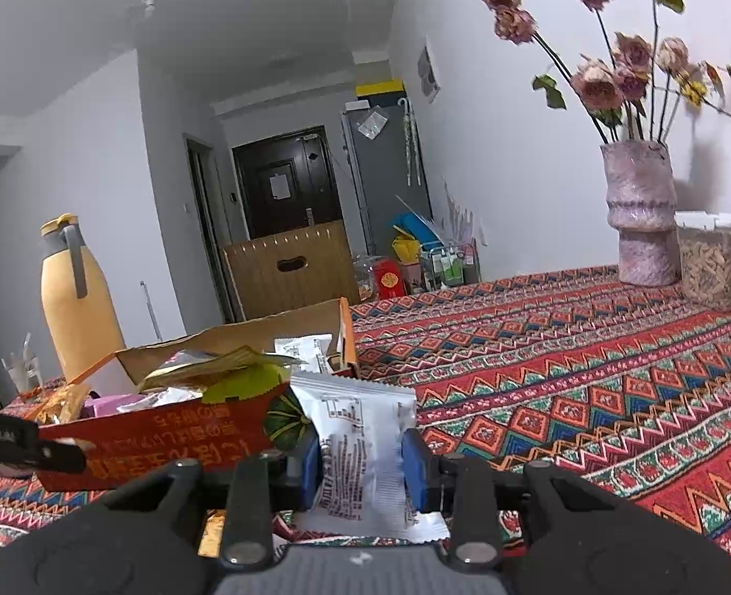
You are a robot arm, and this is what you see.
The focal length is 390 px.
[INFO] range to the pink vase @ (641, 217) (metres): 0.5
[INFO] depth reading for the point at (64, 152) (metres): 2.4
[INFO] the point at (342, 251) camera distance (metres): 1.3
[INFO] measured depth of the point at (344, 289) (metres): 1.3
[INFO] farther one between the point at (132, 322) and the silver-white sachet @ (361, 439): point at (132, 322)
[INFO] the point at (306, 182) range from camera (metres): 4.7
